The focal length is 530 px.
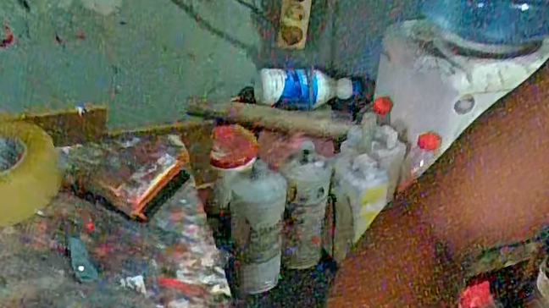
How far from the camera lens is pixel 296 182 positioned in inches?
31.19

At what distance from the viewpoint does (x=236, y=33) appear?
3.284ft

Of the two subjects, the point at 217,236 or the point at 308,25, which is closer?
the point at 217,236

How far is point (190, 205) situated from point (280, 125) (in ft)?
1.29

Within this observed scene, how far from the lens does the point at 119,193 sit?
59.0 centimetres

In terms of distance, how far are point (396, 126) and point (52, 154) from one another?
1.790 ft

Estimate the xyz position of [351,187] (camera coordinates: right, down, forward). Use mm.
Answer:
(116, 51, 805)

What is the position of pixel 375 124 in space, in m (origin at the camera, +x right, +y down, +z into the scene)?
(0.173, -0.050, 0.906)

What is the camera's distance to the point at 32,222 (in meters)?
0.58

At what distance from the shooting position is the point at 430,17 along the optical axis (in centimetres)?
91.8

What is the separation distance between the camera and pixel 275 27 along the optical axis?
100.8 cm

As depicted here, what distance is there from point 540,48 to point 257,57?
533 mm

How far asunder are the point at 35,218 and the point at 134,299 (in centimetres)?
16.9

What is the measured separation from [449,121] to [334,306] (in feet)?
1.64

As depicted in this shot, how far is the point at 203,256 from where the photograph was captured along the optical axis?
0.55 m

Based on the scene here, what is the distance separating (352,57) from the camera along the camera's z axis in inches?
42.18

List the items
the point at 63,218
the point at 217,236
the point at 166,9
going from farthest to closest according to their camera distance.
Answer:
the point at 166,9 → the point at 217,236 → the point at 63,218

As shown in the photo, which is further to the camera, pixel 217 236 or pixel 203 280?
pixel 217 236

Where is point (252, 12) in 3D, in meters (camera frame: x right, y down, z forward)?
(-0.038, -0.251, 0.942)

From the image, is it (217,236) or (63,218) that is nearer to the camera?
(63,218)

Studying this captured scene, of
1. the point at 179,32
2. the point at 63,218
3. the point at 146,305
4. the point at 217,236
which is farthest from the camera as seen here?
the point at 179,32

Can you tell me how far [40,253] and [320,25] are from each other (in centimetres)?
72.1

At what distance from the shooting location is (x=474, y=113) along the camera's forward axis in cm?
83.9
